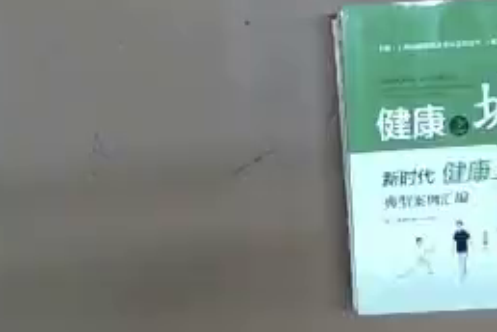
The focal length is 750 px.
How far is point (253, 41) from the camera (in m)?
0.611
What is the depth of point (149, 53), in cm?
61.2
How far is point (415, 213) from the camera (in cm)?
57.2
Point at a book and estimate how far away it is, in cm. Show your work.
Position in the image: (451, 83)
Edges: (449, 0), (464, 309)
Size in pixels = √((464 - 449)² + (309 - 0)²) = 309 px
True size ≈ 23.6 cm
Distance from the camera = focal length · true size / size in pixels = 750 · 23.6 / 309 = 57.3 cm
